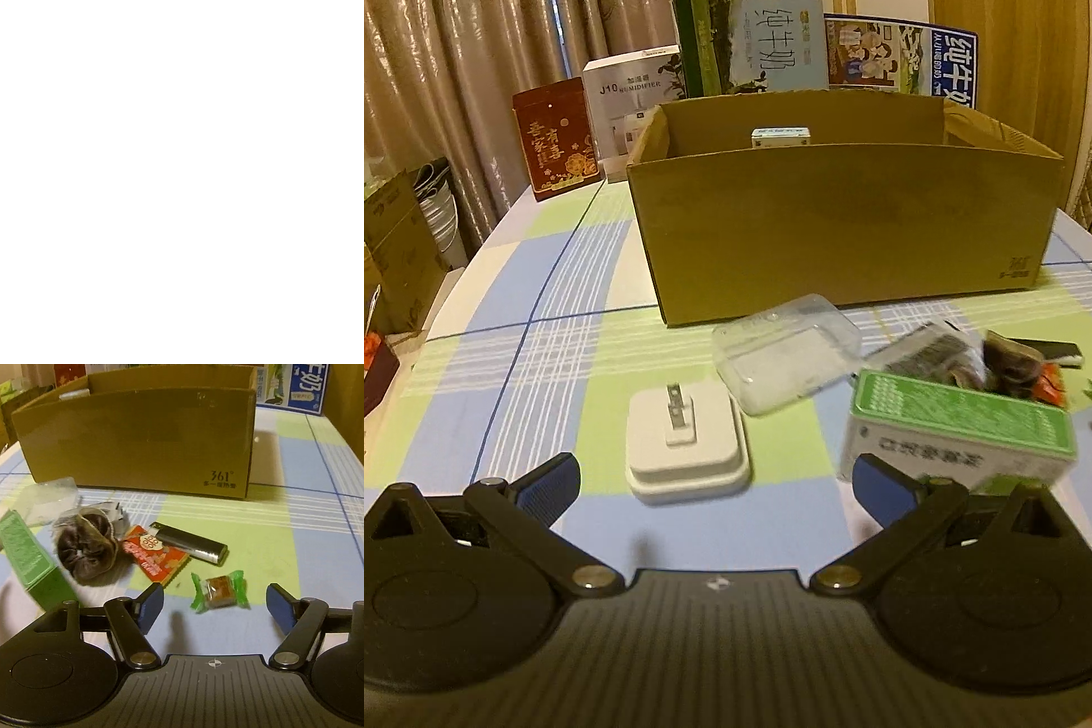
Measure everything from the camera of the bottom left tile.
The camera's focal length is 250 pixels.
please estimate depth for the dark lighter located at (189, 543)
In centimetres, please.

22.5 centimetres

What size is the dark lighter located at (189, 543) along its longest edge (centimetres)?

8.3 centimetres

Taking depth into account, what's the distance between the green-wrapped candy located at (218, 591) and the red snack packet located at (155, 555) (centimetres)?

6.7 centimetres

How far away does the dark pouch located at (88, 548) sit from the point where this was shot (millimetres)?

178 millimetres

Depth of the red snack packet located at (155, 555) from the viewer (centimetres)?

21.1 centimetres

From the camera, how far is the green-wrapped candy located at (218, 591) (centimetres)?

18.4 centimetres

